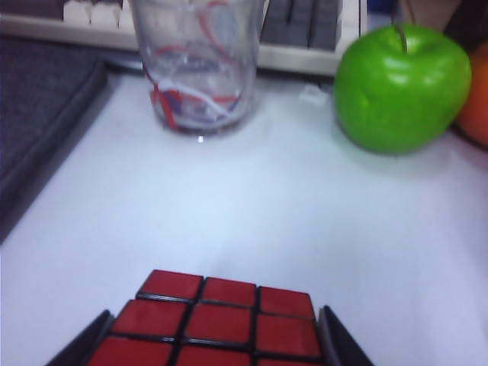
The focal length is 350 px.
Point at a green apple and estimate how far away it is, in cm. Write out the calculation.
Pixel: (402, 85)
Endpoints: (379, 152), (421, 27)
Size in the image = sqrt((421 - 379)**2 + (152 - 27)**2) = 132 px
Actual size ~ 8.1 cm
Depth = focal length * actual size / size in the image = 350 * 8.1 / 132 = 21.5 cm
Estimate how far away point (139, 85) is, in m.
0.28
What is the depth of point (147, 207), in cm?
20.2
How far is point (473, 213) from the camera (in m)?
0.21
